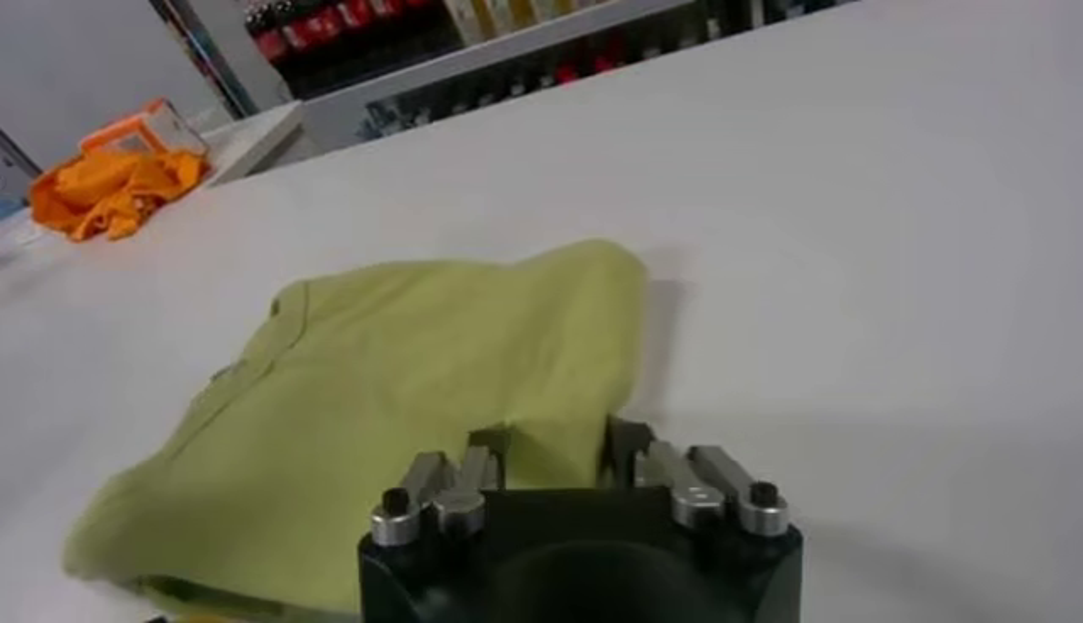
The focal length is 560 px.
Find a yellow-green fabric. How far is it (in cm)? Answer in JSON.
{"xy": [403, 352], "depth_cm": 29.0}
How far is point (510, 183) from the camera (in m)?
0.432
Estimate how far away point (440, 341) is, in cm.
28.5
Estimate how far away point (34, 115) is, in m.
2.093
